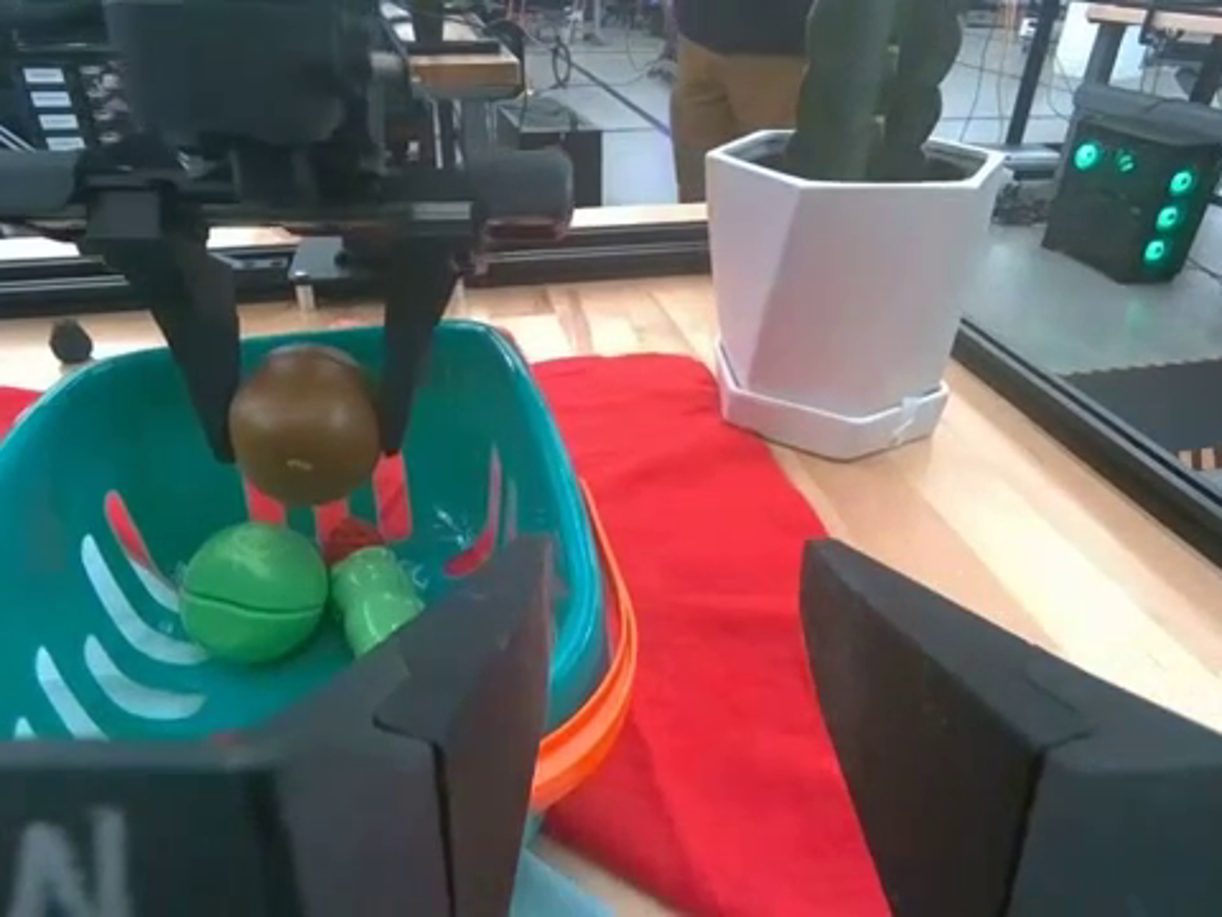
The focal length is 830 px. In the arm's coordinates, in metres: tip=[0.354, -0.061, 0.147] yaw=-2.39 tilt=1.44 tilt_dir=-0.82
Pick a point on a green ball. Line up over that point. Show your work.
Green ball: pixel (253, 597)
Spot straight below the gripper: below the image
Offset right in the image ≈ -0.126 m
Offset up in the image ≈ 0.139 m
Image right, in the arm's axes = (cos(yaw), sin(yaw)) = (cos(-2.39), sin(-2.39)) = (-0.731, -0.683)
Image up, in the arm's axes = (-sin(yaw), cos(yaw)) = (0.683, -0.731)
Move = offset right × image right + offset up × image up = -0.126 × (-0.731, -0.683) + 0.139 × (0.683, -0.731) = (0.187, -0.016) m
Goal = tip + move = (0.354, -0.061) + (0.187, -0.016) = (0.541, -0.077) m
Distance to move = √(0.187² + (-0.016)²) = 0.188 m
Lined up to begin with (within 0.02 m)? 0.188 ≥ 0.02, so no
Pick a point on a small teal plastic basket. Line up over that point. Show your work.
Small teal plastic basket: pixel (44, 650)
Spot straight below the gripper: below the image
Offset right in the image ≈ -0.172 m
Offset up in the image ≈ 0.097 m
Image right, in the arm's axes = (cos(yaw), sin(yaw)) = (cos(-2.39), sin(-2.39)) = (-0.731, -0.683)
Image up, in the arm's axes = (-sin(yaw), cos(yaw)) = (0.683, -0.731)
Move = offset right × image right + offset up × image up = -0.172 × (-0.731, -0.683) + 0.097 × (0.683, -0.731) = (0.192, 0.047) m
Goal = tip + move = (0.354, -0.061) + (0.192, 0.047) = (0.546, -0.014) m
Distance to move = √(0.192² + 0.047²) = 0.198 m
Lined up to begin with (within 0.02 m)? 0.198 ≥ 0.02, so no
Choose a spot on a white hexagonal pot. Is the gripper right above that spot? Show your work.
White hexagonal pot: pixel (846, 258)
Spot straight below the gripper: below the image
Offset right in the image ≈ 0.103 m
Offset up in the image ≈ 0.286 m
Image right, in the arm's axes = (cos(yaw), sin(yaw)) = (cos(-2.39), sin(-2.39)) = (-0.731, -0.683)
Image up, in the arm's axes = (-sin(yaw), cos(yaw)) = (0.683, -0.731)
Move = offset right × image right + offset up × image up = 0.103 × (-0.731, -0.683) + 0.286 × (0.683, -0.731) = (0.120, -0.279) m
Goal = tip + move = (0.354, -0.061) + (0.120, -0.279) = (0.474, -0.340) m
Distance to move = √(0.120² + (-0.279)²) = 0.304 m
Lined up (within 0.02 m)? 0.304 ≥ 0.02, so no
